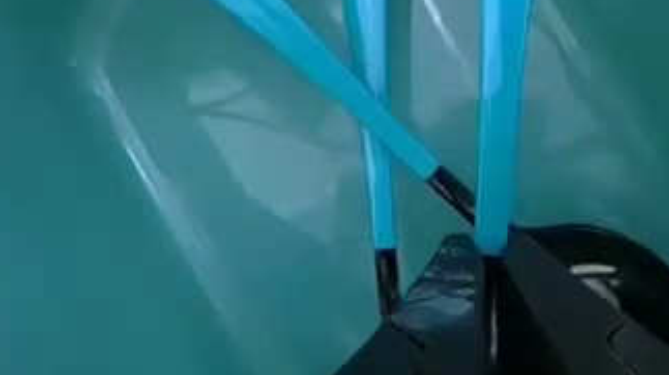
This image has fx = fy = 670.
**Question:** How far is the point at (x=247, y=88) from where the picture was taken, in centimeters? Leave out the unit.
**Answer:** 18.6

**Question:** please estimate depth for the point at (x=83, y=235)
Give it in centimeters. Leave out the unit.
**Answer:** 17.5

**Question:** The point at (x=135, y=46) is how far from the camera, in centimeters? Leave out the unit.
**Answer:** 19.3

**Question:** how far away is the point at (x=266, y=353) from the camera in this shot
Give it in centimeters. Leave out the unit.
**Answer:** 19.3

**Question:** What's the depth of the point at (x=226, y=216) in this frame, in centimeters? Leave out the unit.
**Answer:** 19.2

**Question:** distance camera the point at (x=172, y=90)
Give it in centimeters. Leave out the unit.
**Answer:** 19.2

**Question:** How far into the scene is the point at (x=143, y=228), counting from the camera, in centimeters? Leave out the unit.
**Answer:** 19.0

